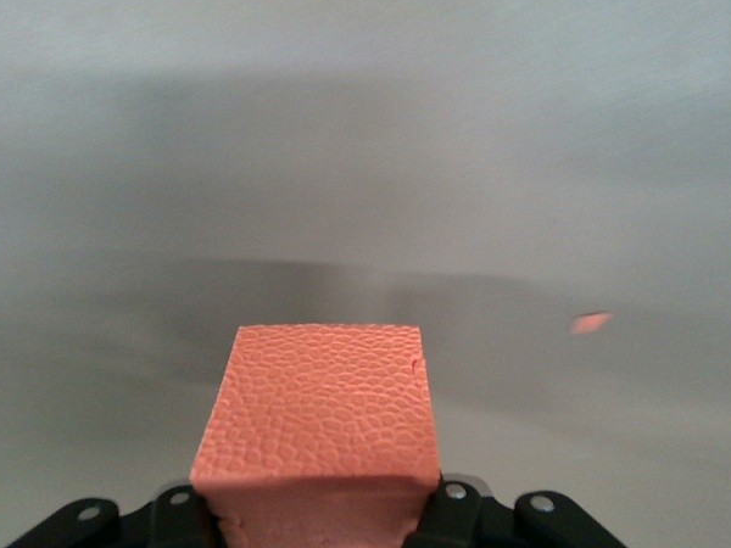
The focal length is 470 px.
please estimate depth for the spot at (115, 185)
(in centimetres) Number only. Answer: 22.4
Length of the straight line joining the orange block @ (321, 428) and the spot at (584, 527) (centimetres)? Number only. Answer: 6.2
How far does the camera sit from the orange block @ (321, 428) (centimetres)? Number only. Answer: 11.8
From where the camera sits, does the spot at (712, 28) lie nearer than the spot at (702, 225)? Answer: yes
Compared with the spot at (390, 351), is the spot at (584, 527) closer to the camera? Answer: yes
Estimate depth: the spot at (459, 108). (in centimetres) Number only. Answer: 20.3
